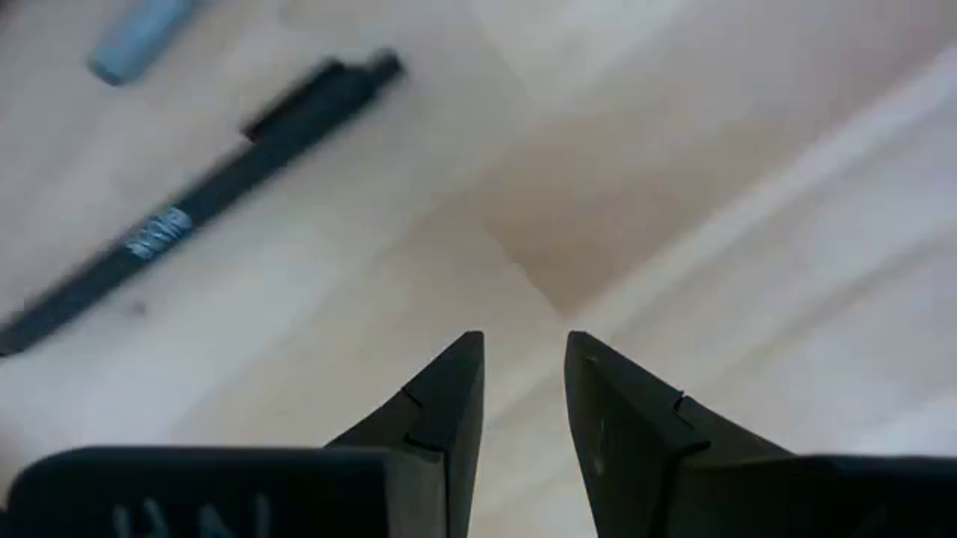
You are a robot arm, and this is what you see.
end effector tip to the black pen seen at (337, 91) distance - 7.6 cm.
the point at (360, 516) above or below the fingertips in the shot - Below.
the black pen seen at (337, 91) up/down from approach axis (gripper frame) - Up: 5.7 cm.
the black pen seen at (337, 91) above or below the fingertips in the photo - Above.
